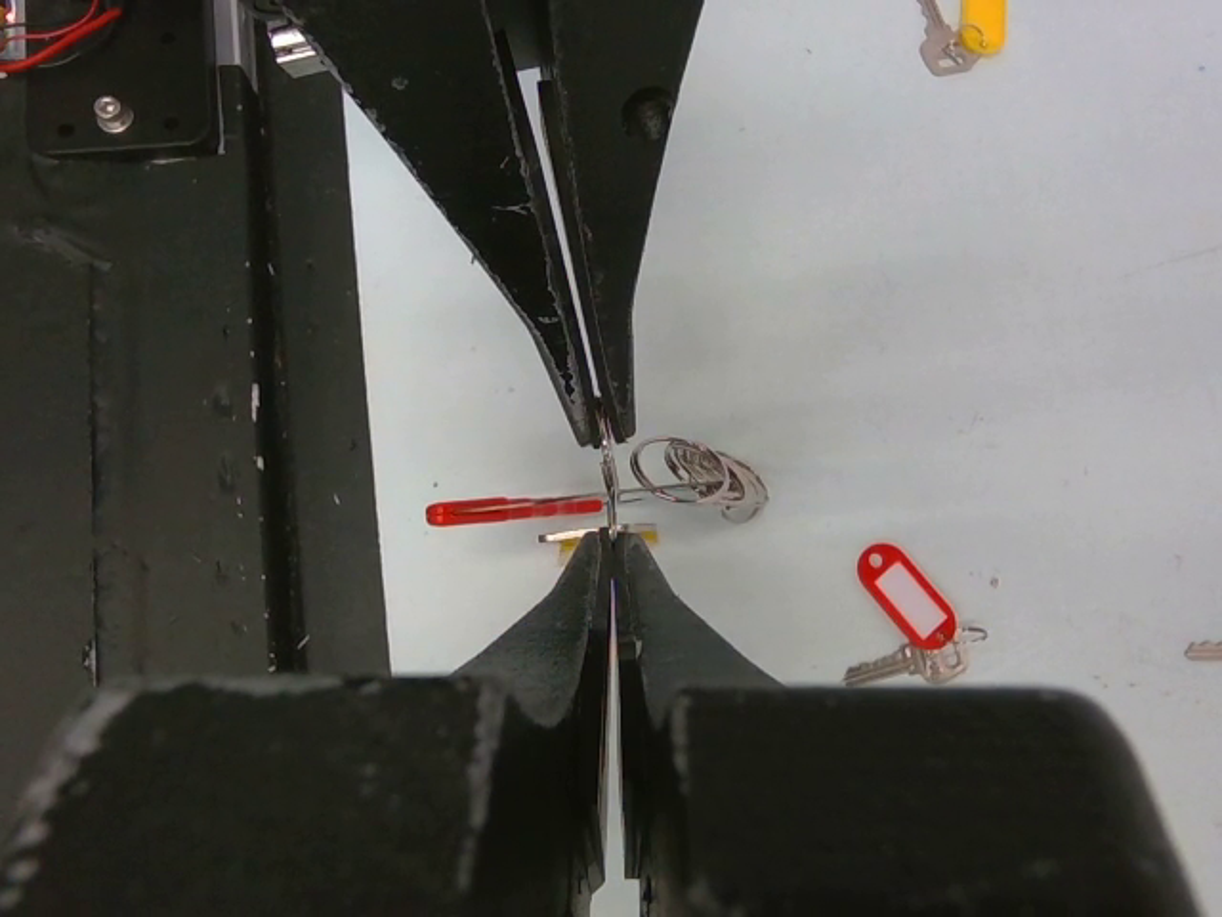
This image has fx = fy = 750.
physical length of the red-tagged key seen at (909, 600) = 4.8 centimetres
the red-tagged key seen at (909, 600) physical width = 2.1 centimetres
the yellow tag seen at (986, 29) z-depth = 35.6 centimetres
